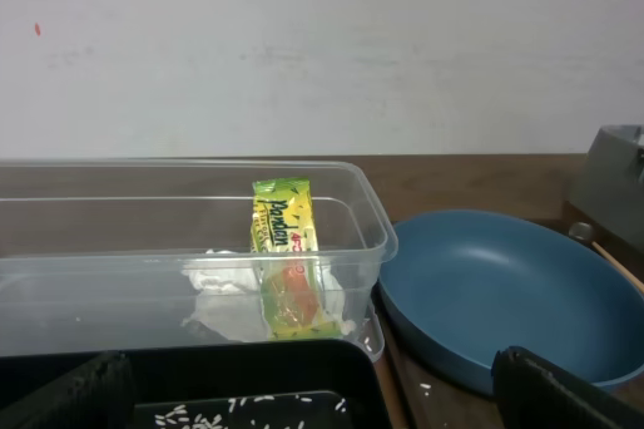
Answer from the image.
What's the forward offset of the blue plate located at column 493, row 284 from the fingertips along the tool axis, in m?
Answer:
about 0.242 metres
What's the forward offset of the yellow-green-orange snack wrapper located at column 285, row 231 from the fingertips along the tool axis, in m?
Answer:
about 0.210 metres
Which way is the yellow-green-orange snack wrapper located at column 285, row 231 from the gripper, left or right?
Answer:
left
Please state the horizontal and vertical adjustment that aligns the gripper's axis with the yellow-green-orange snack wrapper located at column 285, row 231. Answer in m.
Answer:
left: 0.020 metres, down: 0.070 metres
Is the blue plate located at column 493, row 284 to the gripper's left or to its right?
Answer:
right
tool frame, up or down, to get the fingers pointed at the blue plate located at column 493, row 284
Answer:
down
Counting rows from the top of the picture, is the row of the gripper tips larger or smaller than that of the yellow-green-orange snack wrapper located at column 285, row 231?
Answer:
larger
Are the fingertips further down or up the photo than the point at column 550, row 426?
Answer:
up
